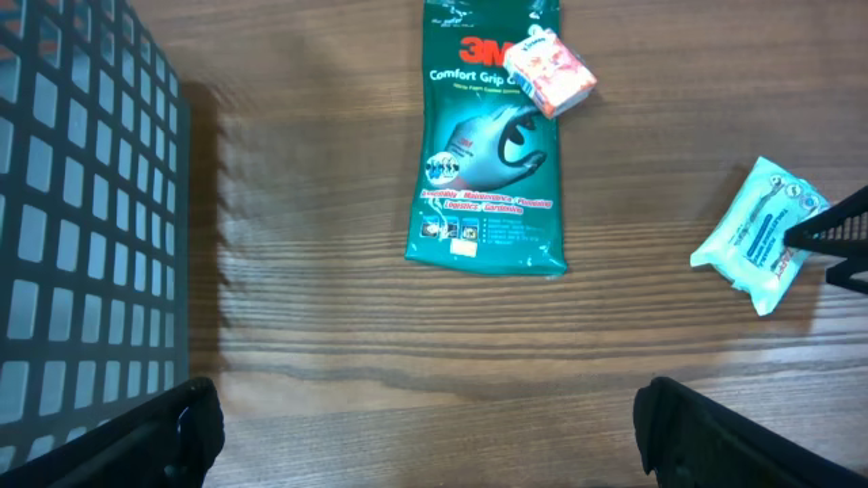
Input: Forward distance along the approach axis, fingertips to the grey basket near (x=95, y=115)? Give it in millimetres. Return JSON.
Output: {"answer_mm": 200}
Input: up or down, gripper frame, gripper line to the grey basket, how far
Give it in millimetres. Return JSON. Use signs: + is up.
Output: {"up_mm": 26}
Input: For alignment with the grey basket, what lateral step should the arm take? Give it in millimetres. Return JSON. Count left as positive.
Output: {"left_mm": 206}
